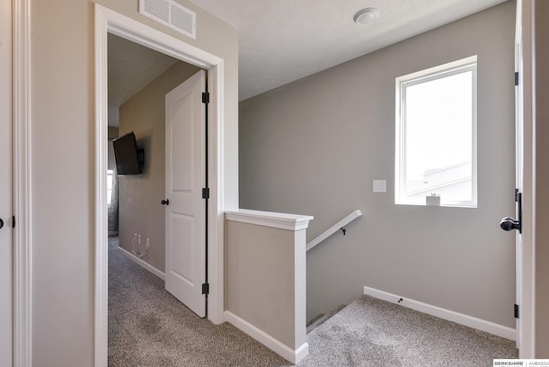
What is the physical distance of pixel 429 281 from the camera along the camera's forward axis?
212cm

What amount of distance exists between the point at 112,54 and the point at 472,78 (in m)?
3.31

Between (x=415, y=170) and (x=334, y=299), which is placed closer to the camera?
(x=415, y=170)

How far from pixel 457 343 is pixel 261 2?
278 centimetres

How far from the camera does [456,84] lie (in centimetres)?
209

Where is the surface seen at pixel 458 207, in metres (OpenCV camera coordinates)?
(1.47, 0.19, 1.99)

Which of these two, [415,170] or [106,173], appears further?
[415,170]

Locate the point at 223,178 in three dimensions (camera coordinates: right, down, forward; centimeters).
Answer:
(-42, -4, 200)

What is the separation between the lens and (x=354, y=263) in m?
2.59

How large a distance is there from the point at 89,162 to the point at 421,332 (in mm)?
2505

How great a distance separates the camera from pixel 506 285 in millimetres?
1795

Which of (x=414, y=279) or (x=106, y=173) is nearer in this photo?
(x=106, y=173)

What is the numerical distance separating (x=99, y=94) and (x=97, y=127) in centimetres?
18

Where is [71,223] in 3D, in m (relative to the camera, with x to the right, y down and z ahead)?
(-1.07, 0.21, 1.27)

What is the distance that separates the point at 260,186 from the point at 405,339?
8.48 ft

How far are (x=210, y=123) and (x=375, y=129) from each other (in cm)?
158

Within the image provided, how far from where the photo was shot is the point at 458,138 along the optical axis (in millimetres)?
2069

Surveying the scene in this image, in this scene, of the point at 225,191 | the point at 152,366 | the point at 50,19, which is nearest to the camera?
the point at 50,19

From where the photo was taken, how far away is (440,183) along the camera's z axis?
85.1 inches

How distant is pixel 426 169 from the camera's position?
2247 millimetres

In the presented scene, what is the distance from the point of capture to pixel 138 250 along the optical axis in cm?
347

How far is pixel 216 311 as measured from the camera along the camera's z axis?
6.45ft

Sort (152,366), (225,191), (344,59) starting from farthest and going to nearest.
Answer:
(344,59) → (225,191) → (152,366)
